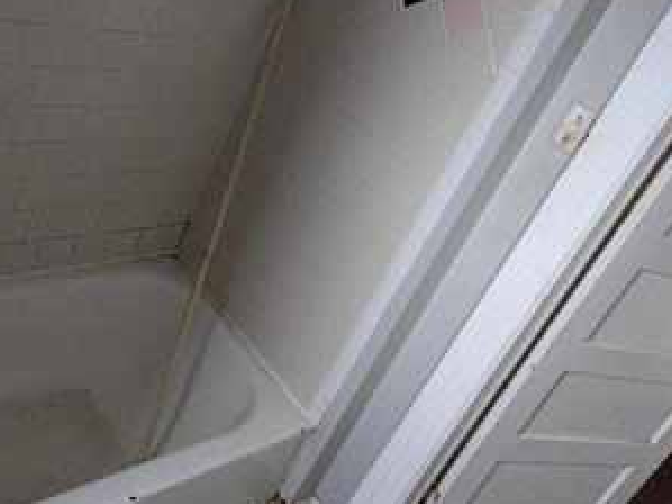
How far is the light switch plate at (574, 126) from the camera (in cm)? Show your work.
Edges: (589, 106), (560, 152)
True span ≈ 10.8 cm
Span in the image = √((589 − 560)² + (152 − 106)²) = 54 px
Focal length ≈ 860 px
Distance from the camera = focal length × true span ÷ span in the image = 860 × 10.8 ÷ 54 = 172.0 cm
